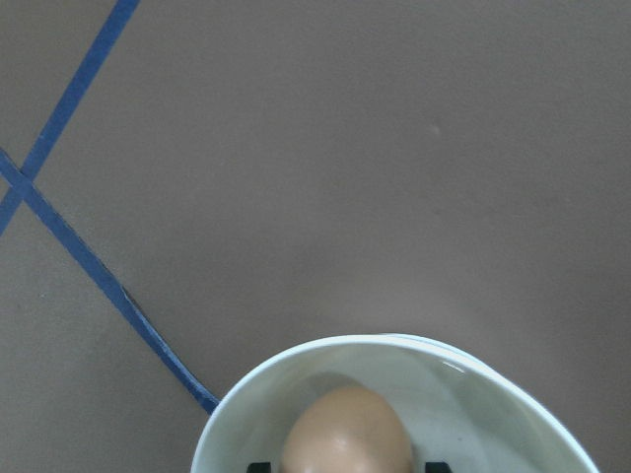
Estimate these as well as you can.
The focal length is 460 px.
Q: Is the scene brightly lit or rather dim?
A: Rather dim
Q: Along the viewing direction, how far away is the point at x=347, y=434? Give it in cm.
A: Around 14.6 cm.
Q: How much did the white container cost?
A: Can't tell from the photo
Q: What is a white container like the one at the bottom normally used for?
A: Holding things
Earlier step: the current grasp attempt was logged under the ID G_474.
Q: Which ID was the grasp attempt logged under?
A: The grasp attempt was logged under G_474.
